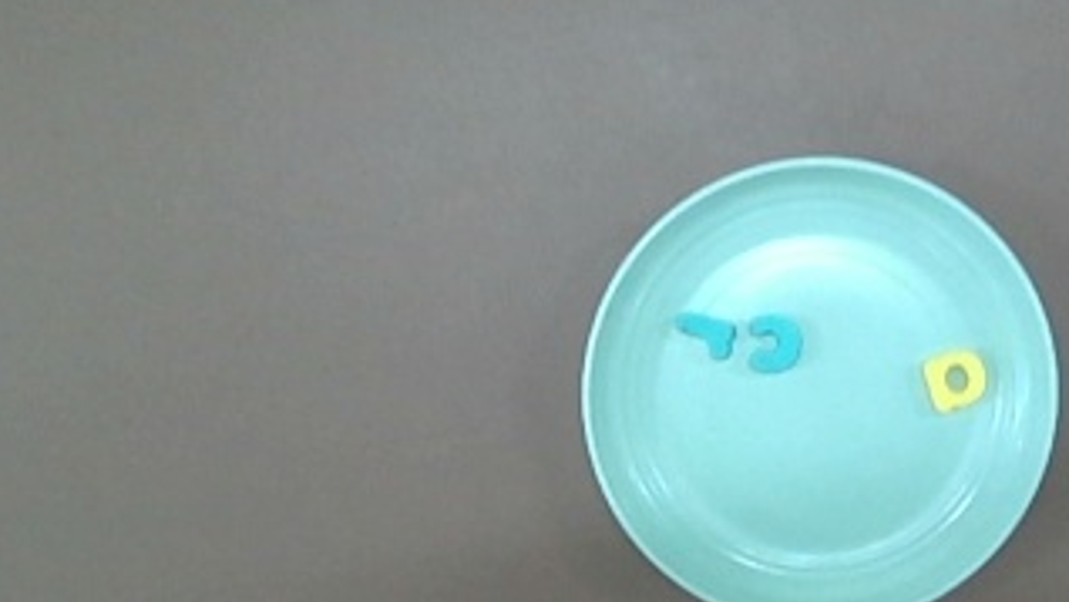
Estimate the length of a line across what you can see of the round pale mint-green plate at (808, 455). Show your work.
Actual span ≈ 19.6 cm
Opposite edges: (583, 393), (1057, 393)
Apparent span = 1057 - 583 = 474 px
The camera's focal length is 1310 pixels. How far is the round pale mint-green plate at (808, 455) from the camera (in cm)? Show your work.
Depth = focal length × actual span / apparent span = 1310 × 19.6 / 474 = 54.2 cm
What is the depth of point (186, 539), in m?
0.574
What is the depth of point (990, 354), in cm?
55.2
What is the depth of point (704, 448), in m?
0.562
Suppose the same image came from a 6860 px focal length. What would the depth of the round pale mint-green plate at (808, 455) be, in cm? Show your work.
Depth = focal length × actual span / apparent span = 6860 × 19.6 / 474 = 283.7 cm
